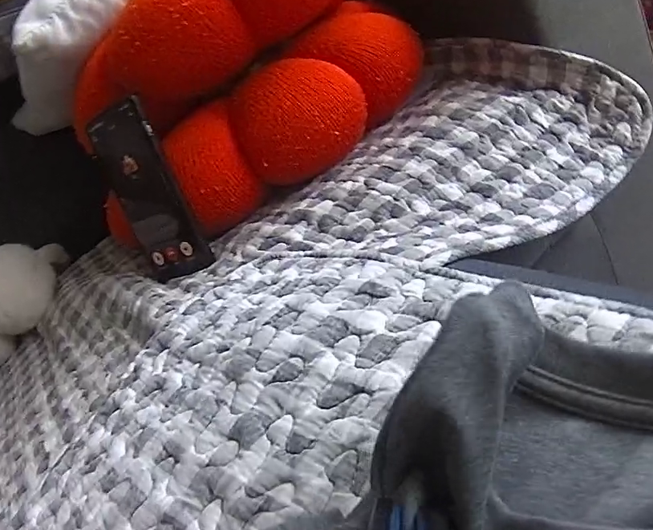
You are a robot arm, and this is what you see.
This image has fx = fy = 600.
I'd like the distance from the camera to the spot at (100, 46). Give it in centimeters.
51.6 cm
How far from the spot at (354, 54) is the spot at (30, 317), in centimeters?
45.4 cm
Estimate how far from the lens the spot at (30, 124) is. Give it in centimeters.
70.9 cm
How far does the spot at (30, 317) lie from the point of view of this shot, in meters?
0.636 m
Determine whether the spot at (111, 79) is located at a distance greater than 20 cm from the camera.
yes
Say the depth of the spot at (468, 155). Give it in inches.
18.0 in
